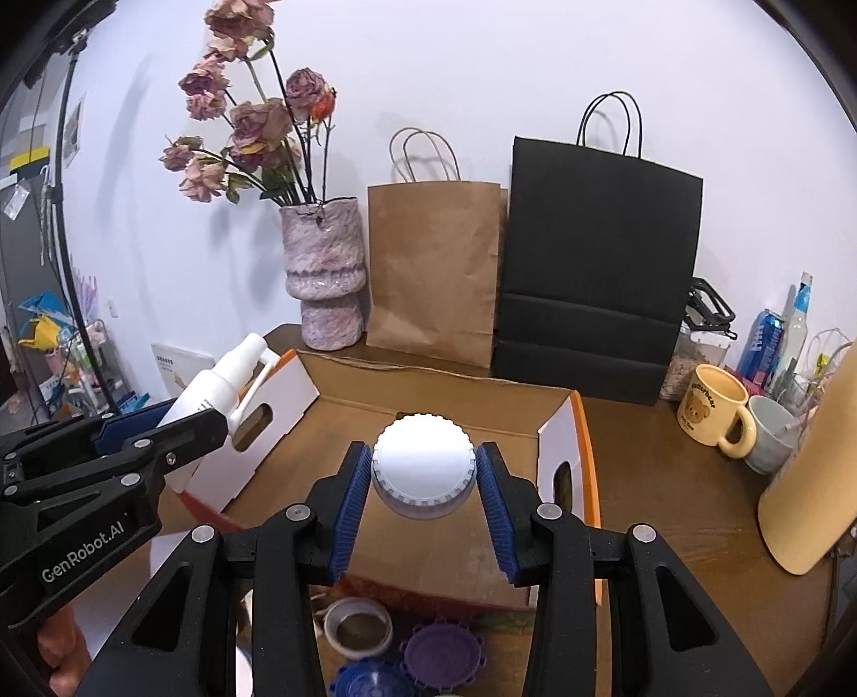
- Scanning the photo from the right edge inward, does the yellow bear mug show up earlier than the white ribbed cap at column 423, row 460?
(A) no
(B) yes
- B
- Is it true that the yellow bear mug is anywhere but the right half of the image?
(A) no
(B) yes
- A
